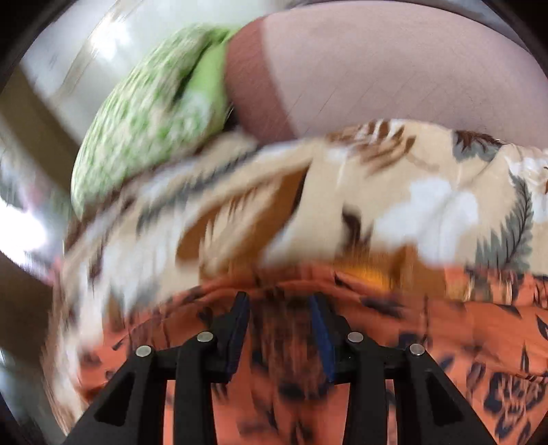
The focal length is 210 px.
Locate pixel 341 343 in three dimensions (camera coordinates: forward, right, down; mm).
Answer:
(74, 25, 40)

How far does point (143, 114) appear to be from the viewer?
0.674 feet

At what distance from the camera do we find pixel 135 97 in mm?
202

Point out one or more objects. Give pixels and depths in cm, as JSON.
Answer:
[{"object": "orange garment", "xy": [445, 328], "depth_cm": 8.8}]

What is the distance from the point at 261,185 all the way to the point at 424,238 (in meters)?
0.172

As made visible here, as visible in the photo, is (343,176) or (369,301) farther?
(343,176)

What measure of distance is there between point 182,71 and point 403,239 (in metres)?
0.383

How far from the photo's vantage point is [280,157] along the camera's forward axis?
0.252 m

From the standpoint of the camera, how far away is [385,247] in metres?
0.145

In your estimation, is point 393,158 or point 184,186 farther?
point 184,186

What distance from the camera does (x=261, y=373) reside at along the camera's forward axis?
0.112 meters

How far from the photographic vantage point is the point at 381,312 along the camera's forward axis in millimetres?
113

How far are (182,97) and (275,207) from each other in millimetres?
223

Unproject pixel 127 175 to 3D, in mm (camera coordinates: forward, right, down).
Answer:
(269, -247, -108)

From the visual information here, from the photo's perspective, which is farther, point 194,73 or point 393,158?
point 194,73

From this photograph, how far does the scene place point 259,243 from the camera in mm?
190

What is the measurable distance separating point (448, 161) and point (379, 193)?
0.335 feet

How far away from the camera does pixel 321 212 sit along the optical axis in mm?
184
